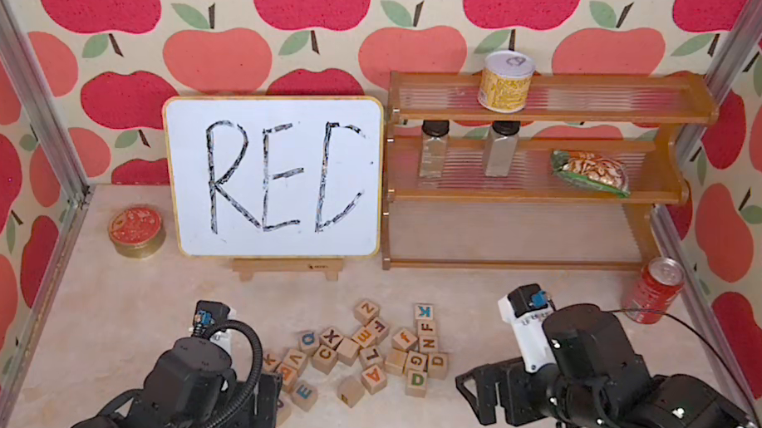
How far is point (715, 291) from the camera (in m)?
1.086
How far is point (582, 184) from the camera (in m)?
0.980
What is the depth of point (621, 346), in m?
0.558
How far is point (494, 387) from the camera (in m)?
0.669
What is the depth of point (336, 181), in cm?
99.5
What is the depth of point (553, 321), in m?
0.598
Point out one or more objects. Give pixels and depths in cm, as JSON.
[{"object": "yellow framed whiteboard", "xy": [256, 176], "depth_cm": 99.3}, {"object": "wooden two-tier shelf", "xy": [582, 176], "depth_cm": 97.2}, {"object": "yellow white-lidded can", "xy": [501, 92], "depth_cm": 90.3}, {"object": "plain wooden block", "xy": [352, 389], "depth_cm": 94.4}, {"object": "green snack packet", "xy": [607, 174], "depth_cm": 96.1}]
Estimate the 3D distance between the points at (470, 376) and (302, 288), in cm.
44.1
